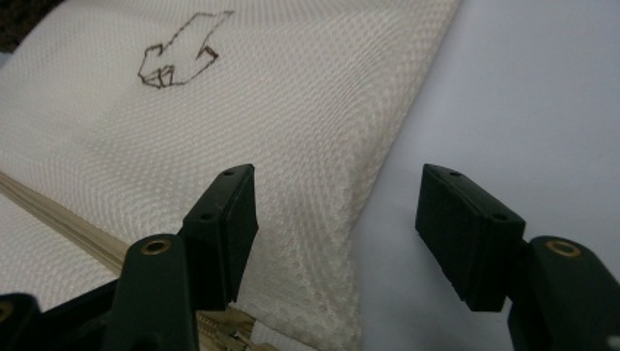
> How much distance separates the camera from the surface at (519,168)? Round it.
I'd estimate 12 centimeters.
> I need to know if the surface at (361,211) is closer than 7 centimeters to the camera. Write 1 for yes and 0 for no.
0
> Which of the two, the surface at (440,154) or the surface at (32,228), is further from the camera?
My answer is the surface at (32,228).
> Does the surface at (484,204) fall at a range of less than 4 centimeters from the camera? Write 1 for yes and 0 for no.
0
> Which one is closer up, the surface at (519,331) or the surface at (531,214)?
the surface at (519,331)
